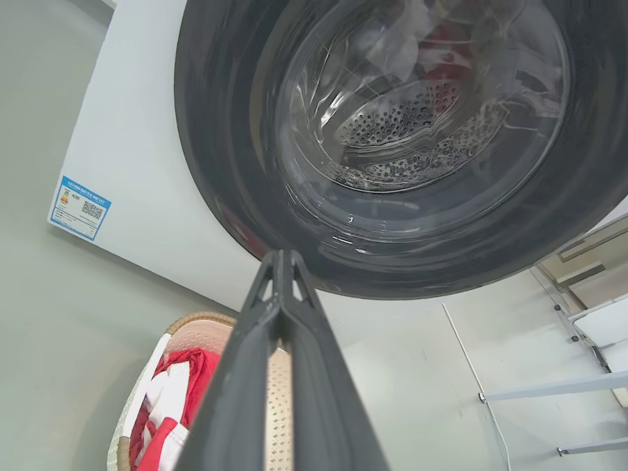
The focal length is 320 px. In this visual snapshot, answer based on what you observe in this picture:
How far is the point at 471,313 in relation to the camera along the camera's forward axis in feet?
5.739

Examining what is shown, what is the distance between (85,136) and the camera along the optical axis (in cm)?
35.4

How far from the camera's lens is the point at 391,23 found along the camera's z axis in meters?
0.302

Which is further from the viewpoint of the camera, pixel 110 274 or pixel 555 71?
pixel 110 274

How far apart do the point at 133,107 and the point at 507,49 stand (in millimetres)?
380

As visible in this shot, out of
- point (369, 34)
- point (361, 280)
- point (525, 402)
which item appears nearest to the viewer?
point (369, 34)

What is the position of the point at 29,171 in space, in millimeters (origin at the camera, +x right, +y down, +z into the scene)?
(-485, -111, 486)

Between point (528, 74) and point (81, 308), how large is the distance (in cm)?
62.2

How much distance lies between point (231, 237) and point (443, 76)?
332 mm

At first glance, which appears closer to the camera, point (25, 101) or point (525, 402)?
point (25, 101)

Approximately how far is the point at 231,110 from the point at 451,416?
122.0 centimetres

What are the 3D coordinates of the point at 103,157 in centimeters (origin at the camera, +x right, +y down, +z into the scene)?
(-26.2, -9.9, 37.2)

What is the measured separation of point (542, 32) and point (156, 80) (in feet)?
1.169

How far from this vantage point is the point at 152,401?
15.08 inches

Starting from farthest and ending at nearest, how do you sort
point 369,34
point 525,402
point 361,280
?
point 525,402 > point 361,280 > point 369,34

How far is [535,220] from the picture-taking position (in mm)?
419

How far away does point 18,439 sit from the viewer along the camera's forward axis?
296 millimetres

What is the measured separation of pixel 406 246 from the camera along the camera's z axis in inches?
18.45

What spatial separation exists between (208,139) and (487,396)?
59.89 inches

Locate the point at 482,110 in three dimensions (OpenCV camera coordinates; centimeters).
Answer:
(18.7, -13.9, 37.8)

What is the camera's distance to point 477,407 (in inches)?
49.63

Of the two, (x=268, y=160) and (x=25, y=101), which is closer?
(x=268, y=160)

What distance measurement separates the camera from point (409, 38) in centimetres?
32.0
